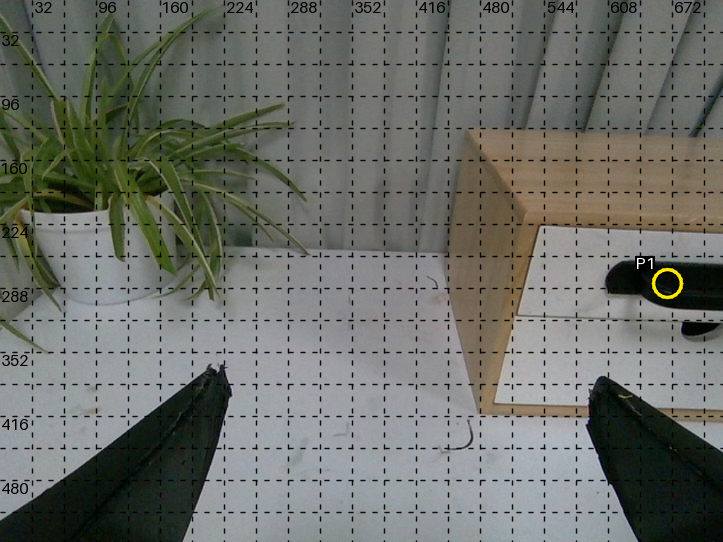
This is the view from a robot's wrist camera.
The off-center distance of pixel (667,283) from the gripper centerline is 22 cm right.
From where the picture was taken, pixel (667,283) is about 33 cm away.
